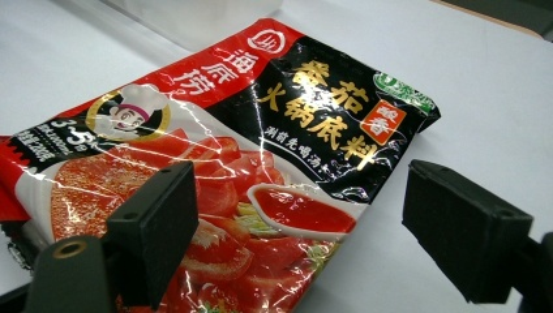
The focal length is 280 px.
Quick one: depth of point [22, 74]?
7.8 in

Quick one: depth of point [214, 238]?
4.3 in

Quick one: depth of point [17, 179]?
4.2 in

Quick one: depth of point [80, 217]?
4.0 in

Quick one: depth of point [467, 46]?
11.6 in

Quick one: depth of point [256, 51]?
7.4 in

